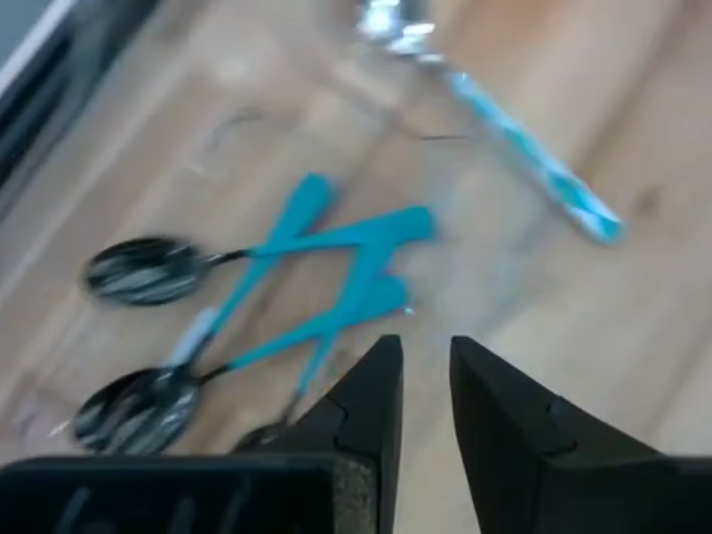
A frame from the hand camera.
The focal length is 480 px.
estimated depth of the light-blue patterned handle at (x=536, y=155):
245 millimetres
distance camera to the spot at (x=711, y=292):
255 millimetres
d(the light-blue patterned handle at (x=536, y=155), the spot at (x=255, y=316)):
168 millimetres
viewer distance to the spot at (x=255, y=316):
252 millimetres
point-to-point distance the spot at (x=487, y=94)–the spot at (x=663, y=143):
103 millimetres
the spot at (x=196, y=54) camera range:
257 millimetres
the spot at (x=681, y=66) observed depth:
259 millimetres
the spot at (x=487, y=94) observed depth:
257 millimetres
